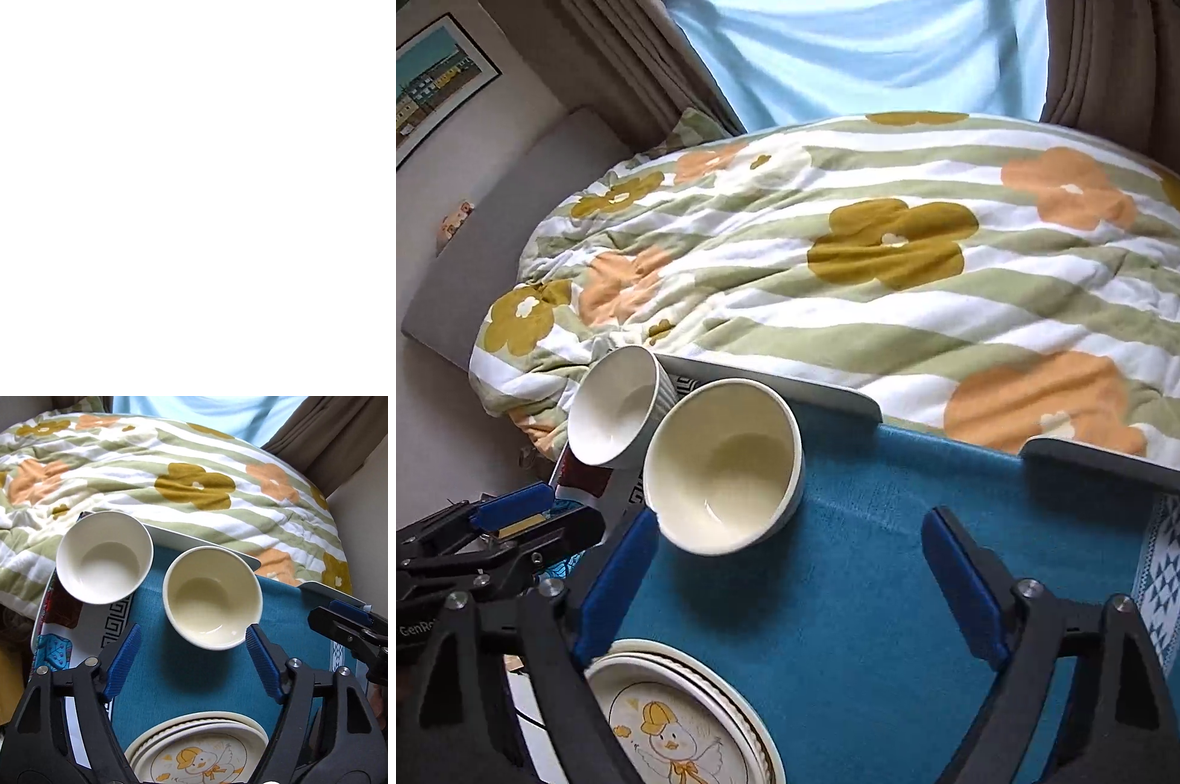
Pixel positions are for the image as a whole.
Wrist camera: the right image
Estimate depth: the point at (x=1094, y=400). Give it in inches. Roughly 13 inches from the viewpoint.
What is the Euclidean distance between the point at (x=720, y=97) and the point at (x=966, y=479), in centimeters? They're about 144 centimeters apart.
